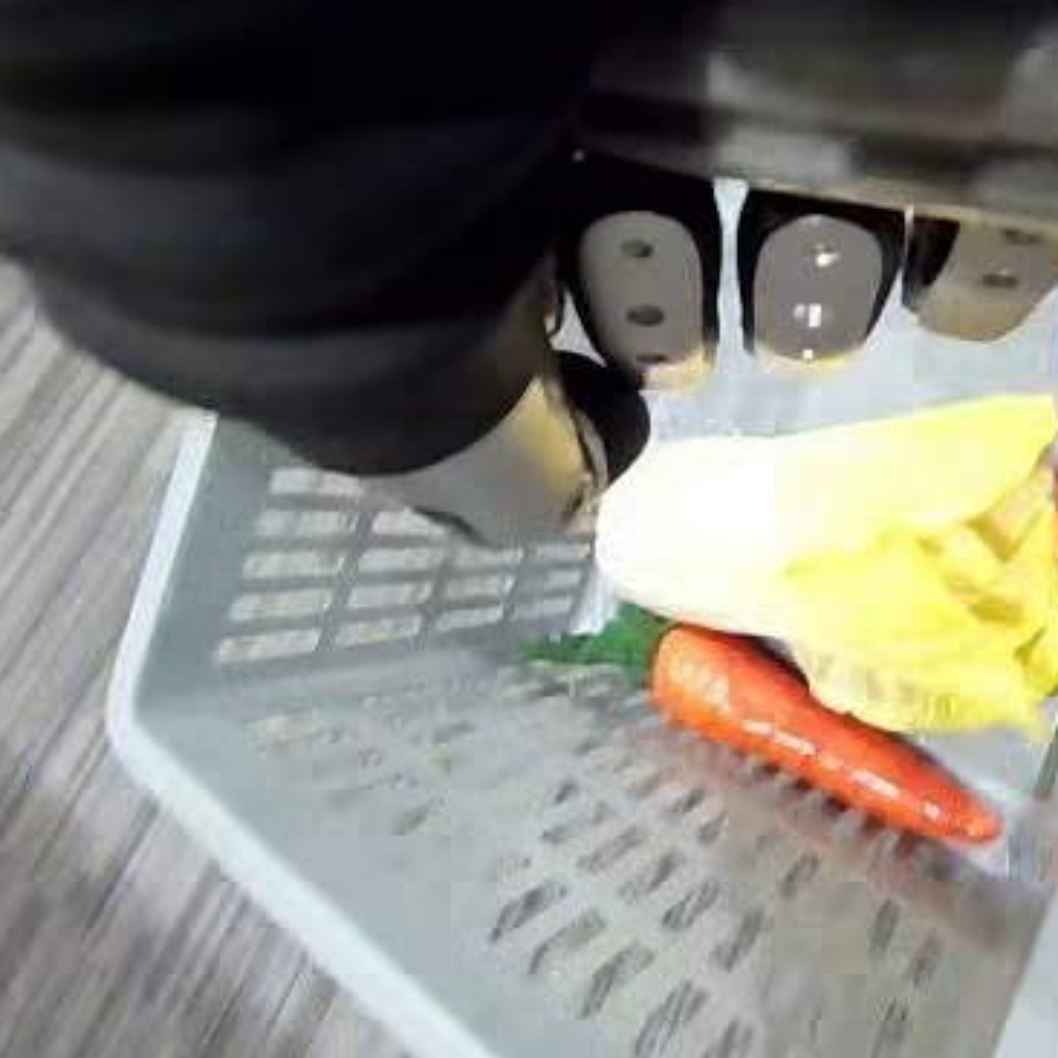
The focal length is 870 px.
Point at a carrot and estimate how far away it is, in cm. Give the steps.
Pixel: (724, 689)
Edge pixels: (658, 656), (995, 816)
Size in the image = √((995 - 658)² + (816 - 656)²) = 373 px
Physical size ≈ 12.9 cm
Distance = focal length · physical size / size in the image = 870 · 12.9 / 373 = 30.1 cm
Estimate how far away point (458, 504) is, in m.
0.102
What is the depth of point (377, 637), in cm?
31.8
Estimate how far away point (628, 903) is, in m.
0.235
